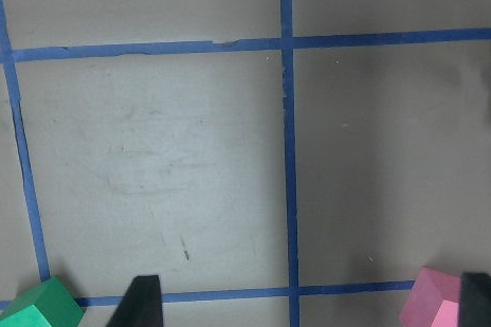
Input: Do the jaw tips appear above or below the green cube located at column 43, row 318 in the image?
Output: above
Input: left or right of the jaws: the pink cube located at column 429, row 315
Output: right
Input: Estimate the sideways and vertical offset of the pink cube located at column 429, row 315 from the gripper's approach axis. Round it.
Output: right 12 cm, then down 15 cm
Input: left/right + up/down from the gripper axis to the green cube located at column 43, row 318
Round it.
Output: left 22 cm, then down 15 cm
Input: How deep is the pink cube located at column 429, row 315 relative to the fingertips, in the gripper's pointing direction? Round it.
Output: around 26 cm
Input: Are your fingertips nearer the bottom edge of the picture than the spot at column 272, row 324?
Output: no
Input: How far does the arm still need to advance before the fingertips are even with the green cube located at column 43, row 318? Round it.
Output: around 25 cm
